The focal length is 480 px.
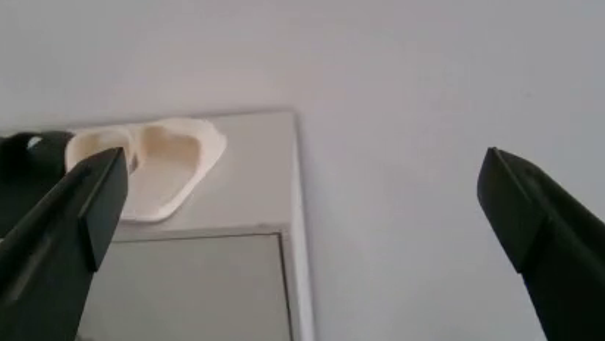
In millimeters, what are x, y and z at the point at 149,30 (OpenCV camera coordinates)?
(-226, -207, 700)

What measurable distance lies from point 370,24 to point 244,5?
0.608ft

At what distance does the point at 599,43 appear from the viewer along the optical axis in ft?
2.439

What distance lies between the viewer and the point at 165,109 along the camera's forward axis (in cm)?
77.4

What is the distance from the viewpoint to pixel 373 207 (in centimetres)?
91.1

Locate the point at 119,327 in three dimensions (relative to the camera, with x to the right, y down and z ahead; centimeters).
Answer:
(-23.9, 20.4, 60.7)

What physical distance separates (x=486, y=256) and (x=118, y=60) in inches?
30.81

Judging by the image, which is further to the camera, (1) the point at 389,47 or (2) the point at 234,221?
(1) the point at 389,47

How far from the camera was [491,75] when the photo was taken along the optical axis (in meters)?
0.769

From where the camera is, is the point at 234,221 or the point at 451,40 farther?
the point at 451,40

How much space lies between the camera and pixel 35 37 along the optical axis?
0.697 m

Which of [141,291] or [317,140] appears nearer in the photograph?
[141,291]

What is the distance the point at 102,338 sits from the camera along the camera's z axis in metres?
0.620

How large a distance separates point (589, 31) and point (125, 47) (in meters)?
0.688

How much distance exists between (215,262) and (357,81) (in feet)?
1.246

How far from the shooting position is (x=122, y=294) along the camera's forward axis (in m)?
0.570

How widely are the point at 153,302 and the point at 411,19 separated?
530 mm

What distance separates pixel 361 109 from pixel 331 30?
143 mm

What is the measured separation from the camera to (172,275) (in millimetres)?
552

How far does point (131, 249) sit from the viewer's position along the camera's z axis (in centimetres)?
52.5

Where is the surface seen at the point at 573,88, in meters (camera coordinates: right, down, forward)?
(0.429, -0.129, 0.788)
